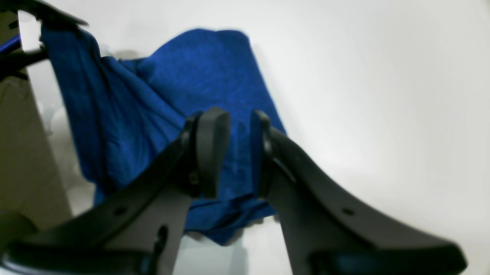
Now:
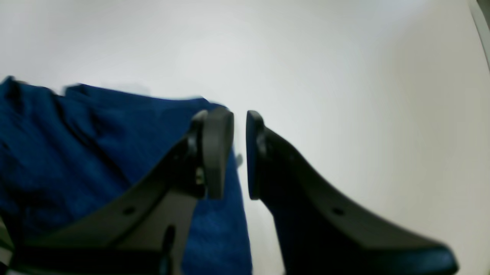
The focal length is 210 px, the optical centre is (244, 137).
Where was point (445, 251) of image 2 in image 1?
on the gripper
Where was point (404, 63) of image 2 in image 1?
out of view
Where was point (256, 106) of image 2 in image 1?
[279, 29]
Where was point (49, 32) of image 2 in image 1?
[110, 27]
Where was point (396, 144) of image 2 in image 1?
[476, 20]
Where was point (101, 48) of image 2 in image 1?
[144, 26]
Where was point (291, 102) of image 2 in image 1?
[317, 14]
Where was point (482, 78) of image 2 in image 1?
out of view
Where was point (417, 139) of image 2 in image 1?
out of view
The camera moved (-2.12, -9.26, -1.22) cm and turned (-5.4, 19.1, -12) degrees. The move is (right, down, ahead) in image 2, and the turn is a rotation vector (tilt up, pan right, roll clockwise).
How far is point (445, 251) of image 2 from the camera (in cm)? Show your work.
In image 1: it moves with the camera, so can't triangulate
Estimated depth ≈ 3.9 cm
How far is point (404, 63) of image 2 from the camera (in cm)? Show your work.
In image 1: out of view, so can't triangulate
Estimated depth ≈ 24.0 cm
